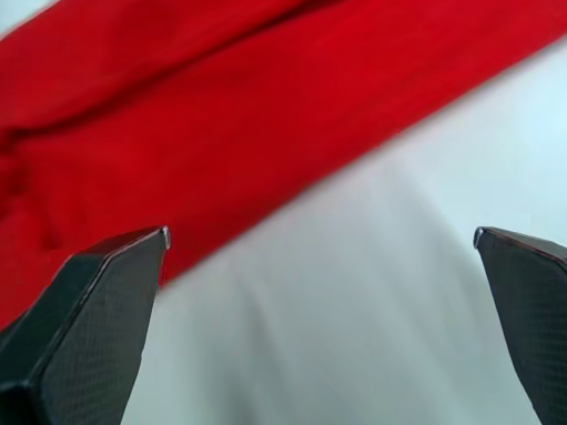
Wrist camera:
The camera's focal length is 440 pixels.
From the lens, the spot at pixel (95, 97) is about 22cm away.
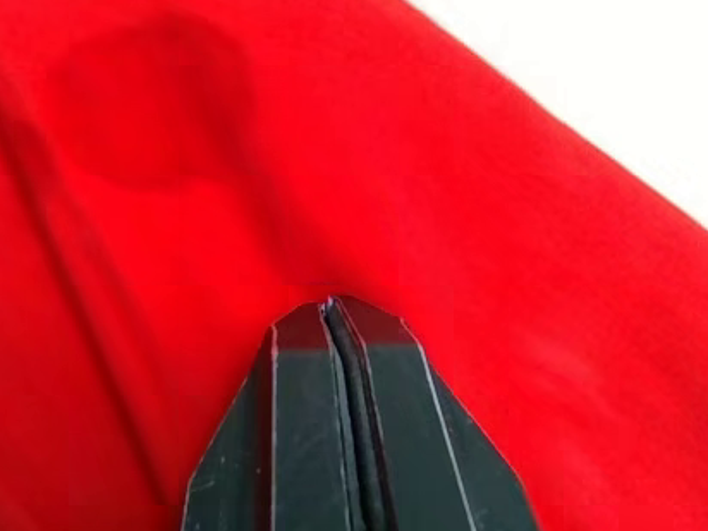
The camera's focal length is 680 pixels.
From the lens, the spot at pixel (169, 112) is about 11cm away.
